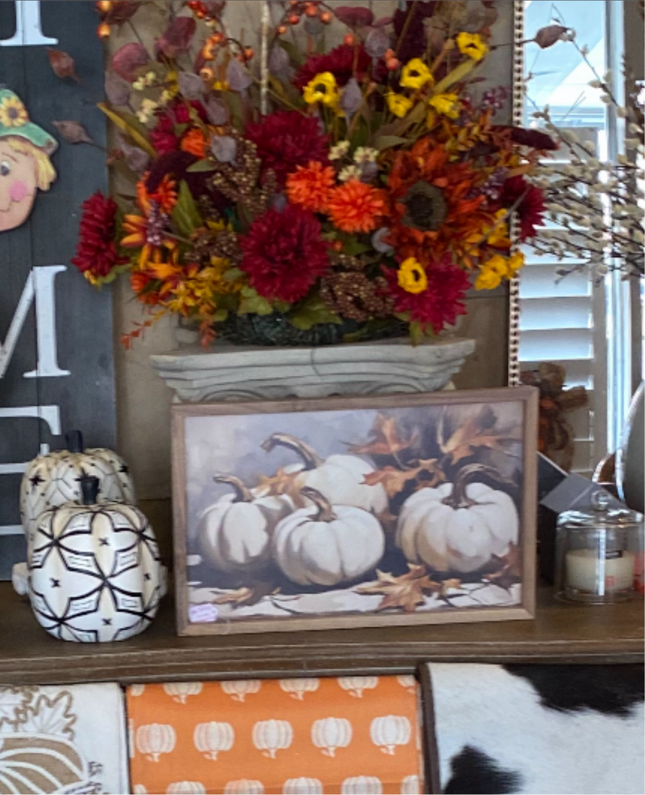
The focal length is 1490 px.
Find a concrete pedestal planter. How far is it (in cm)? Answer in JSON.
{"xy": [311, 369], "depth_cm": 160.2}
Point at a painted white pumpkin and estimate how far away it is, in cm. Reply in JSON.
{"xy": [94, 570], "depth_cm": 152.1}
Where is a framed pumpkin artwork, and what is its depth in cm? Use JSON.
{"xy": [354, 511], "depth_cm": 158.0}
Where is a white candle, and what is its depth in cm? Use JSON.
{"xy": [599, 571], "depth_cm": 165.8}
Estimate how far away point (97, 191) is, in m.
1.770
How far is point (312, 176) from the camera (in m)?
1.514
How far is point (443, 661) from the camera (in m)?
1.549
